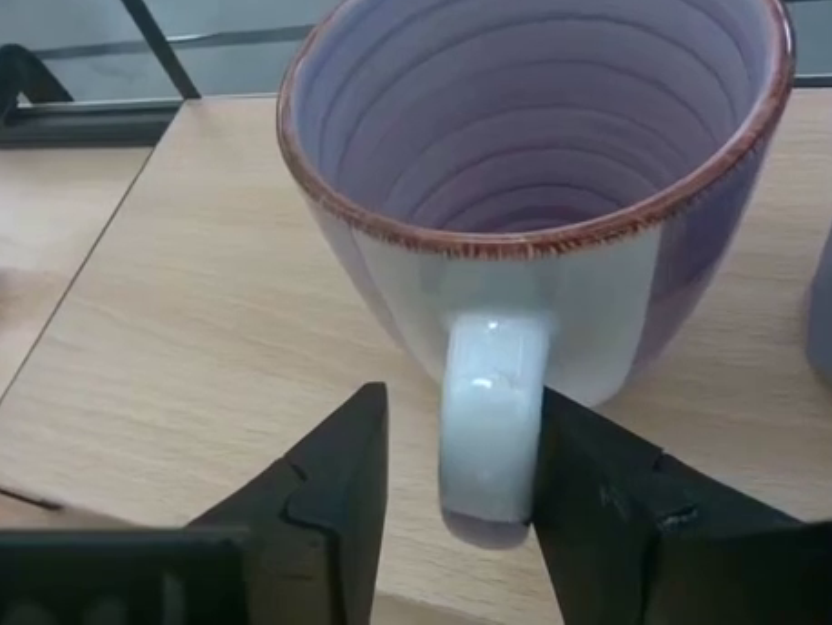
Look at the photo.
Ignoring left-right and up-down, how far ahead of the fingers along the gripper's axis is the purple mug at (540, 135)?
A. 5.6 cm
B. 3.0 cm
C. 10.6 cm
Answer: A
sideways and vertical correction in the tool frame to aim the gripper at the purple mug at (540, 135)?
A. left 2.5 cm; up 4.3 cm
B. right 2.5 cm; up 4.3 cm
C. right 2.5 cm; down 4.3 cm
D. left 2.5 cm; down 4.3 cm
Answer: B
